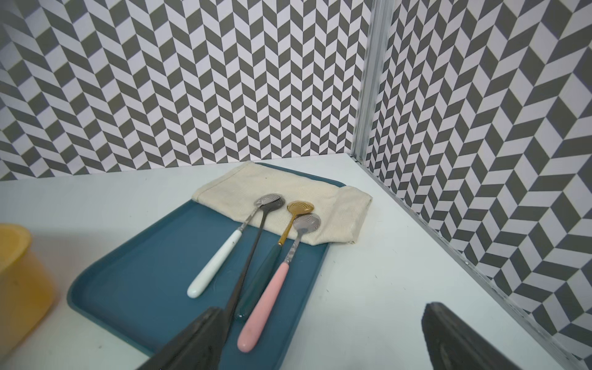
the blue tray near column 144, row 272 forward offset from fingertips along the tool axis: 10.6 cm
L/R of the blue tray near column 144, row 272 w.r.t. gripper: left
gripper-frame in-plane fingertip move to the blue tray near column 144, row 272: 18.3 cm to the left; 9.3 cm down
